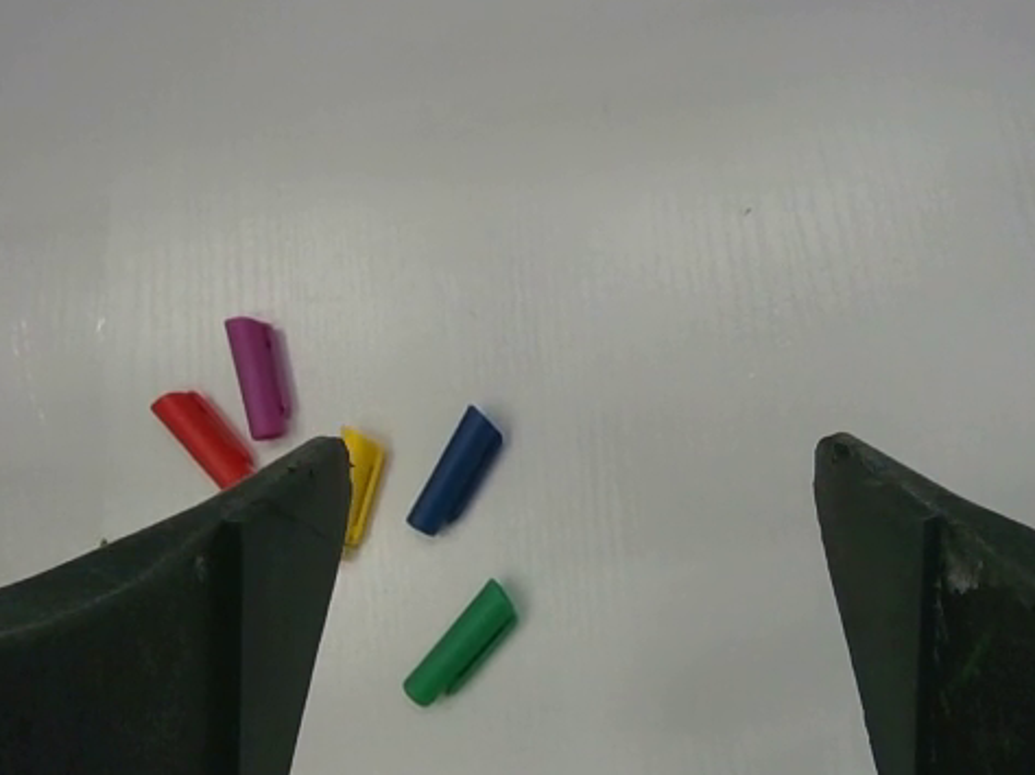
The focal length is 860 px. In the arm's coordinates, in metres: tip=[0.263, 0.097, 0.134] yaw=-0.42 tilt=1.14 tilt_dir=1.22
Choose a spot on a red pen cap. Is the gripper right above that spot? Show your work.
Red pen cap: pixel (201, 428)
Spot straight below the gripper: (638, 506)
Offset right in the image ≈ -0.141 m
Offset up in the image ≈ 0.026 m
Image right, in the arm's axes = (cos(yaw), sin(yaw)) = (cos(-0.42), sin(-0.42)) = (0.913, -0.408)
Image up, in the arm's axes = (-sin(yaw), cos(yaw)) = (0.408, 0.913)
Move = offset right · image right + offset up · image up = -0.141 · (0.913, -0.408) + 0.026 · (0.408, 0.913) = (-0.118, 0.081) m
New position = tip + move = (0.263, 0.097) + (-0.118, 0.081) = (0.145, 0.178) m
Distance to move = √((-0.118)² + 0.081²) = 0.143 m
Lined up (within 0.02 m)? 0.143 ≥ 0.02, so no
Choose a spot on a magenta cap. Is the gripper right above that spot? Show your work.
Magenta cap: pixel (250, 335)
Spot straight below the gripper: (638, 506)
Offset right in the image ≈ -0.126 m
Offset up in the image ≈ 0.057 m
Image right, in the arm's axes = (cos(yaw), sin(yaw)) = (cos(-0.42), sin(-0.42)) = (0.913, -0.408)
Image up, in the arm's axes = (-sin(yaw), cos(yaw)) = (0.408, 0.913)
Move = offset right · image right + offset up · image up = -0.126 · (0.913, -0.408) + 0.057 · (0.408, 0.913) = (-0.092, 0.103) m
New position = tip + move = (0.263, 0.097) + (-0.092, 0.103) = (0.171, 0.200) m
Distance to move = √((-0.092)² + 0.103²) = 0.138 m
Lined up (within 0.02 m)? 0.138 ≥ 0.02, so no
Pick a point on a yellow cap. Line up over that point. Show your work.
Yellow cap: pixel (370, 450)
Spot straight below the gripper: (638, 506)
Offset right in the image ≈ -0.084 m
Offset up in the image ≈ 0.018 m
Image right, in the arm's axes = (cos(yaw), sin(yaw)) = (cos(-0.42), sin(-0.42)) = (0.913, -0.408)
Image up, in the arm's axes = (-sin(yaw), cos(yaw)) = (0.408, 0.913)
Move = offset right · image right + offset up · image up = -0.084 · (0.913, -0.408) + 0.018 · (0.408, 0.913) = (-0.069, 0.051) m
New position = tip + move = (0.263, 0.097) + (-0.069, 0.051) = (0.194, 0.148) m
Distance to move = √((-0.069)² + 0.051²) = 0.086 m
Already lined up (within 0.02 m)? 0.086 ≥ 0.02, so no
